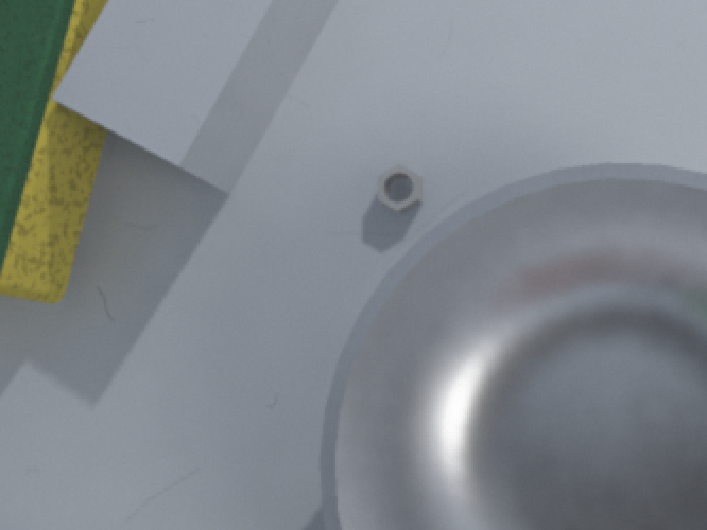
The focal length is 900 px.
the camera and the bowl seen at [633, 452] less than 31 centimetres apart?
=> yep
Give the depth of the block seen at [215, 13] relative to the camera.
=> 19.9 centimetres
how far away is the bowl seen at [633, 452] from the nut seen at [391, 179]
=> 7.9 centimetres
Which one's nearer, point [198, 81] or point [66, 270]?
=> point [198, 81]
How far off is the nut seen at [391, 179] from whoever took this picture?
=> 21.0 centimetres
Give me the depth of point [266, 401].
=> 21.3 centimetres
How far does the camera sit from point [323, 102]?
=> 22.0 centimetres
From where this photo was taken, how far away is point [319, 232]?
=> 21.5 centimetres
